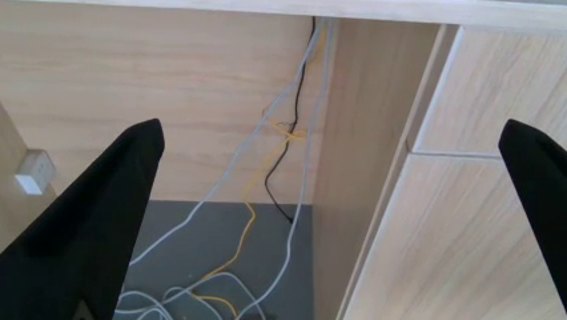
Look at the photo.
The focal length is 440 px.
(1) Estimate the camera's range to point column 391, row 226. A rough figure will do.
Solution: 46 centimetres from the camera.
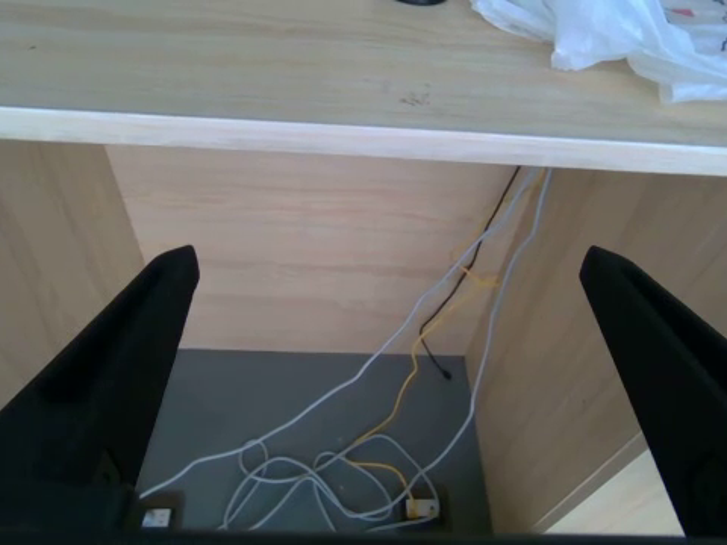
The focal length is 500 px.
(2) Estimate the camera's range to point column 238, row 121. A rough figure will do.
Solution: 26 centimetres from the camera.
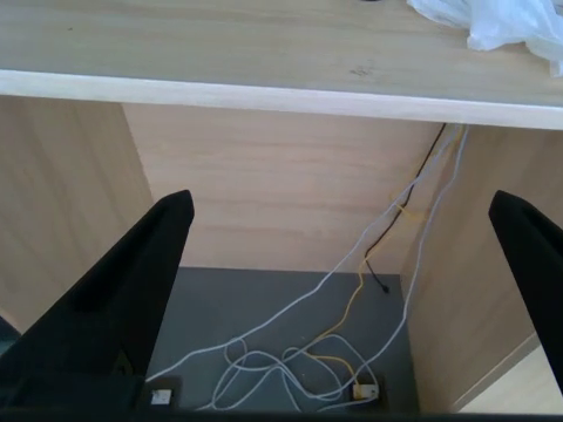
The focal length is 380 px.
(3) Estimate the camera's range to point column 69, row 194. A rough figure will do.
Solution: 68 centimetres from the camera.
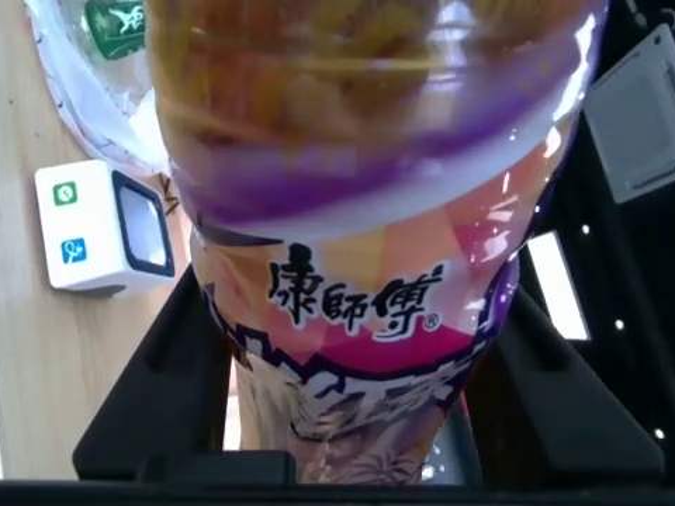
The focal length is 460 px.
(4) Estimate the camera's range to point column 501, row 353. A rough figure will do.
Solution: 9 centimetres from the camera.
